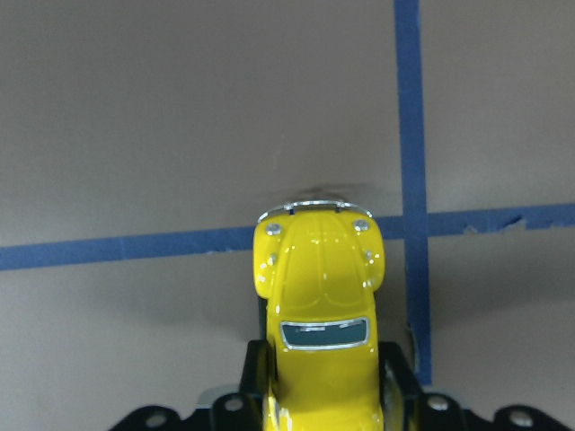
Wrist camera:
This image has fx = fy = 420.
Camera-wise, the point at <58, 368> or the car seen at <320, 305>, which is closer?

car seen at <320, 305>

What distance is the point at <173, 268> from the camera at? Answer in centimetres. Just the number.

17.9

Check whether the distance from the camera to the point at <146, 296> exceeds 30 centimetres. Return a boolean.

False

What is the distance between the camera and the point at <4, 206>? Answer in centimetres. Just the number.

17.3

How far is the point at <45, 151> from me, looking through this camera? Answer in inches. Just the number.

6.7

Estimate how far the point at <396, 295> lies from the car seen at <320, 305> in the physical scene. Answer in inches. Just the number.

2.3

